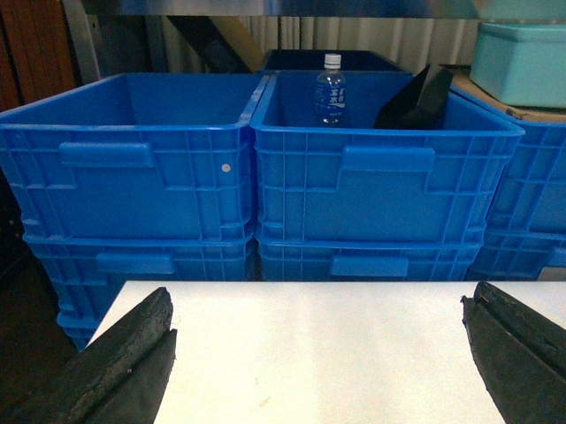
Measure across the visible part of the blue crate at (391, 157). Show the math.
Actual size ≈ 29.7 cm
Opposite edges: (257, 156), (509, 158)
Size in pixels = √((509 − 257)² + (158 − 156)²) = 252 px
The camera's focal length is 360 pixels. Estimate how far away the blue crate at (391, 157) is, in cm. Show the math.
Depth = focal length × actual size / size in pixels = 360 × 29.7 / 252 = 42.4 cm
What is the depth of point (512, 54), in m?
0.494
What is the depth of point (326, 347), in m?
0.397
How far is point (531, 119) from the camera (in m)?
0.457
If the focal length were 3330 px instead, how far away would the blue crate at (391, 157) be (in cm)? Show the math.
Depth = focal length × actual size / size in pixels = 3330 × 29.7 / 252 = 392.5 cm
